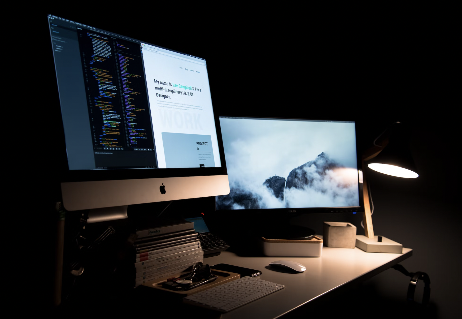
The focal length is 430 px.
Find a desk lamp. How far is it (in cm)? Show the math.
Location: (388, 165)
Edge pixels: (372, 252), (397, 122)
Size in the image = sqrt((397 - 372)^2 + (252 - 122)^2) = 132 px
True size ≈ 49.0 cm
Depth = focal length * true size / size in the image = 430 * 49.0 / 132 = 159.6 cm
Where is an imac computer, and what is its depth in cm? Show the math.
Location: (133, 121)
Edge pixels: (50, 14), (187, 197)
Size in the image = sqrt((187 - 50)^2 + (197 - 14)^2) = 229 px
True size ≈ 62.8 cm
Depth = focal length * true size / size in the image = 430 * 62.8 / 229 = 117.9 cm
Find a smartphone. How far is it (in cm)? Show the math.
Location: (236, 269)
Edge pixels: (210, 266), (261, 273)
Size in the image = sqrt((261 - 210)^2 + (273 - 266)^2) = 51 px
True size ≈ 14.4 cm
Depth = focal length * true size / size in the image = 430 * 14.4 / 51 = 121.4 cm
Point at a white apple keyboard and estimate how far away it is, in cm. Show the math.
Location: (233, 293)
Edge pixels: (184, 302), (283, 285)
Size in the image = sqrt((283 - 184)^2 + (302 - 285)^2) = 100 px
True size ≈ 23.9 cm
Depth = focal length * true size / size in the image = 430 * 23.9 / 100 = 102.8 cm
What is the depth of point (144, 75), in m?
1.23
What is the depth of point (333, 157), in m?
1.70
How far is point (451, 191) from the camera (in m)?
1.80
